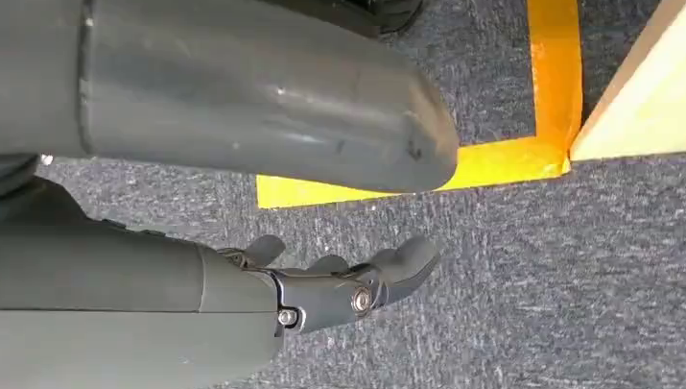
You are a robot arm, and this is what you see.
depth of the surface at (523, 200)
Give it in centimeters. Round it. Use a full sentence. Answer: From where the picture was taken, the surface at (523, 200) is about 62 cm away.
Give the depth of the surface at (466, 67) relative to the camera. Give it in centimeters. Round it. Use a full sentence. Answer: Along the camera's viewing axis, the surface at (466, 67) is 66 cm out.
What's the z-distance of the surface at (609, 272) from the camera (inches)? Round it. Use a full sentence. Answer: The distance between the lens and the surface at (609, 272) is 23 in.
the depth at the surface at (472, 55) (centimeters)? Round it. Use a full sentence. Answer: The surface at (472, 55) lies at roughly 66 cm from the camera.
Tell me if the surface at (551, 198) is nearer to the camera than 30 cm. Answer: no
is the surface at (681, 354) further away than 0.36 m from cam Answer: yes
